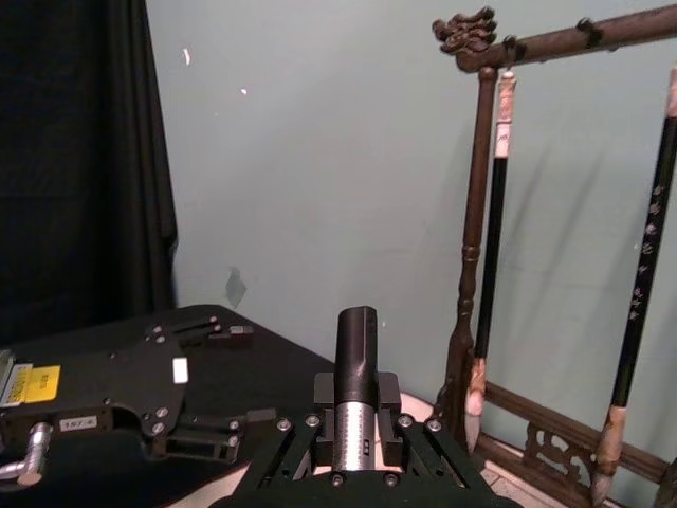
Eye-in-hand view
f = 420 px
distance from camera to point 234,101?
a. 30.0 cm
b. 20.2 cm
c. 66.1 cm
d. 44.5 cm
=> c
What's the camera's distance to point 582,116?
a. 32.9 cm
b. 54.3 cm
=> a
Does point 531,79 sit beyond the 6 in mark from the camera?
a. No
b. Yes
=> b
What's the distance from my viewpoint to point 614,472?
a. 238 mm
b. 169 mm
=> a
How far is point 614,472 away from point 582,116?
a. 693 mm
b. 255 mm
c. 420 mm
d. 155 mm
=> b
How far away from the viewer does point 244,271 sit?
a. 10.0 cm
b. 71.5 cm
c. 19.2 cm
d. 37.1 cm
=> b
